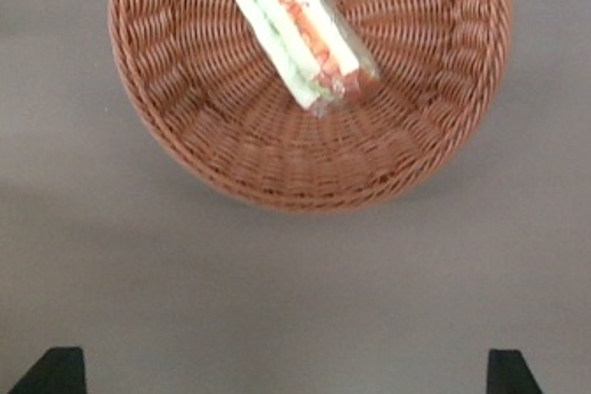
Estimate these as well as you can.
Operator: Tell me the sideways distance I'd have to cover to line up with the reddish-brown wicker basket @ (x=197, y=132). In cm, please.
Robot: Left: 10.1cm.
Operator: Are the gripper fingertips closer than 80cm to the sandwich?
Robot: Yes.
Operator: How far does the reddish-brown wicker basket lie from the point of view of this shot in cm?
Robot: 54.4cm.
